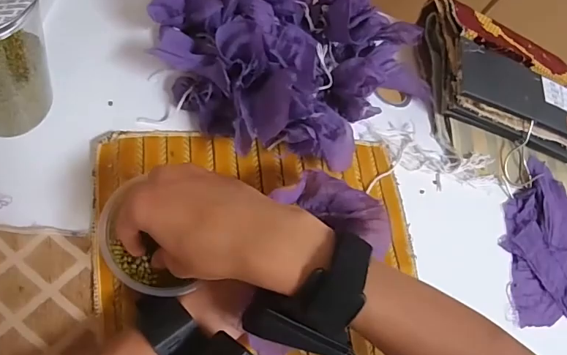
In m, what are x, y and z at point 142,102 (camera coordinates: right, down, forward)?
(-0.136, -0.073, 0.415)

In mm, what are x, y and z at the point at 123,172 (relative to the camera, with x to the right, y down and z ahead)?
(-140, -6, 377)

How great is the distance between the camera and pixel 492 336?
252mm

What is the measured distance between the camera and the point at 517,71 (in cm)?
52.5

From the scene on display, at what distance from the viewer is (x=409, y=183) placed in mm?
482

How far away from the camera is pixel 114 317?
1.061 feet

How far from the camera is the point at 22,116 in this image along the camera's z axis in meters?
0.341

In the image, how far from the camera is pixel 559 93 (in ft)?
1.781

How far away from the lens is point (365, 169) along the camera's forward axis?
46.8 cm

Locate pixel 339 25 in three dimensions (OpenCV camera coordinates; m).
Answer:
(0.062, -0.166, 0.469)

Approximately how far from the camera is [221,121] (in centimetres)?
41.7

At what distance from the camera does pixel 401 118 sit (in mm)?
515
